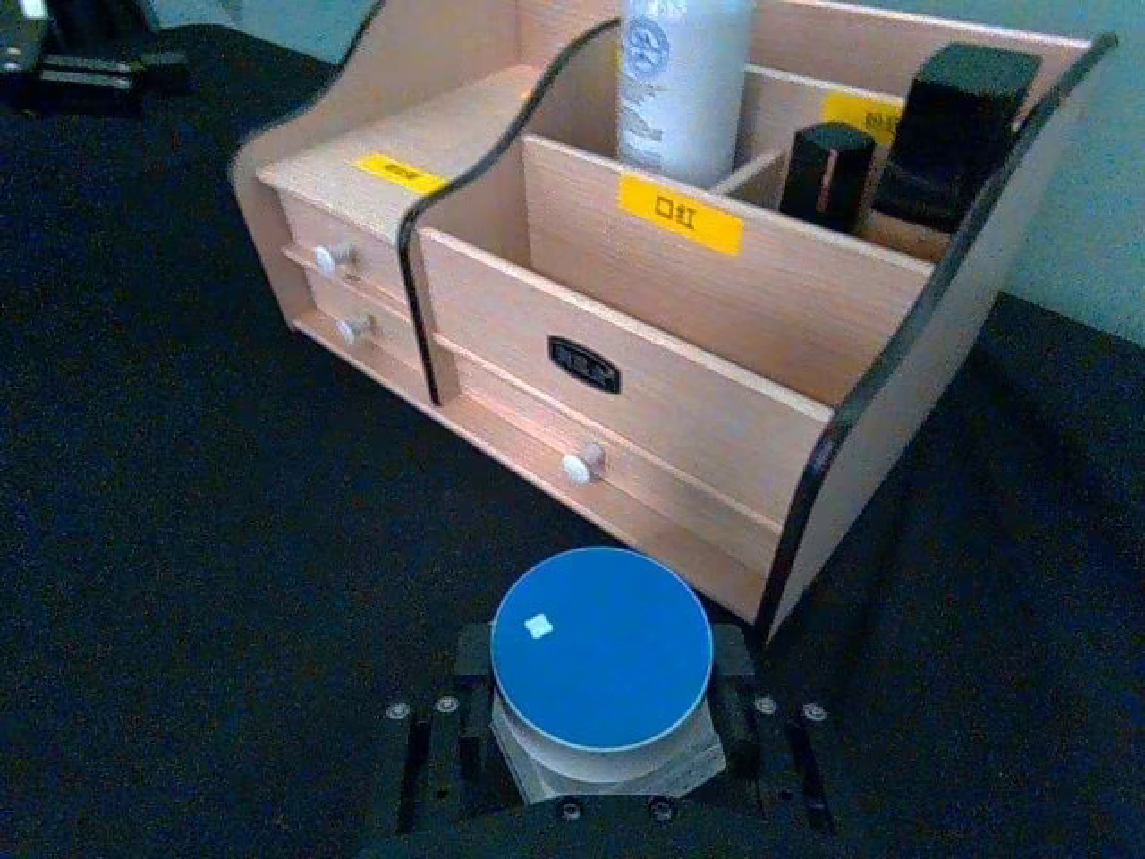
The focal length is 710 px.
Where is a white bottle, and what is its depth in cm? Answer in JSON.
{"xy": [680, 81], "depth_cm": 23.3}
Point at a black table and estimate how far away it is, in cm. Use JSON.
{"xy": [163, 519], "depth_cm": 27.9}
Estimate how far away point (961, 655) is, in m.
0.225
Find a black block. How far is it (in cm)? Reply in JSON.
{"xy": [958, 135], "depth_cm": 19.2}
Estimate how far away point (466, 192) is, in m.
0.263
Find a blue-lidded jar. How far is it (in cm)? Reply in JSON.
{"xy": [603, 641], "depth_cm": 14.8}
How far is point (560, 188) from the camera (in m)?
0.273
